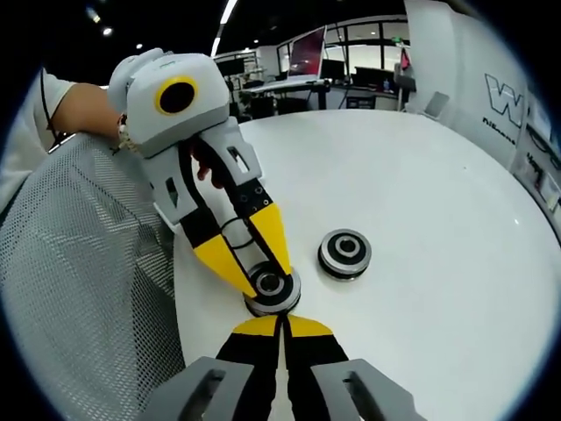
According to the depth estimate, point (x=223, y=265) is 108 mm from the camera.
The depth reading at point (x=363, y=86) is 1592 mm.
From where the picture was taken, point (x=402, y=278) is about 131 mm away.
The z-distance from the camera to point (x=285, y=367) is 96 mm.
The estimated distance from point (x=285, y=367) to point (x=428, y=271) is 147 mm.
